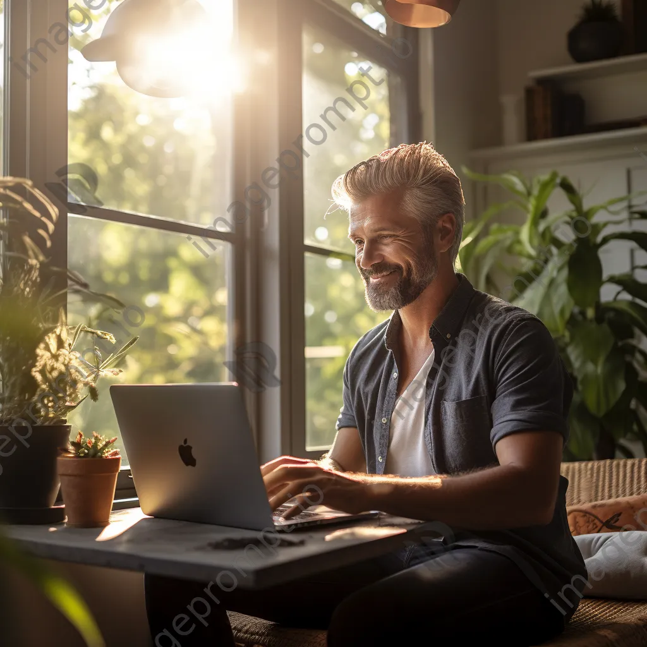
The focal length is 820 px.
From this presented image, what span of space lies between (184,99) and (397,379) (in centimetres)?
111

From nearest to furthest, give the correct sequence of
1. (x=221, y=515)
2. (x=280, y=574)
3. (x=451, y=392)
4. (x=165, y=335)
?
1. (x=280, y=574)
2. (x=221, y=515)
3. (x=451, y=392)
4. (x=165, y=335)

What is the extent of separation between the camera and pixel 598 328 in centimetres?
288

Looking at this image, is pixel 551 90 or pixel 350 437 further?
pixel 551 90

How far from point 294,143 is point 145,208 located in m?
0.61

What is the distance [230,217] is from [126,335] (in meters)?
0.58

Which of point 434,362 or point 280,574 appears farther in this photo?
point 434,362

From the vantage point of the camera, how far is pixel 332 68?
9.52 ft

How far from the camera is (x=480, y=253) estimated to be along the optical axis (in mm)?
3258

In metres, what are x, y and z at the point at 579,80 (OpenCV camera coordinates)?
(1.17, -1.11, 3.73)

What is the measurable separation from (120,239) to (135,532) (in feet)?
3.40

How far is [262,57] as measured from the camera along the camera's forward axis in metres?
2.54

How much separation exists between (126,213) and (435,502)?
118 centimetres

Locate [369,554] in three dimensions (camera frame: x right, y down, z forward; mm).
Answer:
(67, 332, 1172)

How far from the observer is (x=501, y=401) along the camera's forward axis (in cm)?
152

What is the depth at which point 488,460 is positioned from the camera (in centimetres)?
162

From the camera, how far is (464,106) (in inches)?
146

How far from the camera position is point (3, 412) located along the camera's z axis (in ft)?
4.57

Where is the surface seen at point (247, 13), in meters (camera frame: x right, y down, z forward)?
(-0.23, -0.95, 2.50)

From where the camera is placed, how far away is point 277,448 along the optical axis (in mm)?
2508

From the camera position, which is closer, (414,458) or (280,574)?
(280,574)

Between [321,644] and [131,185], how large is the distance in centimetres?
125

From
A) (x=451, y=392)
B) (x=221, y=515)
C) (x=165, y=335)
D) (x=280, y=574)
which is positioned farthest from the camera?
(x=165, y=335)
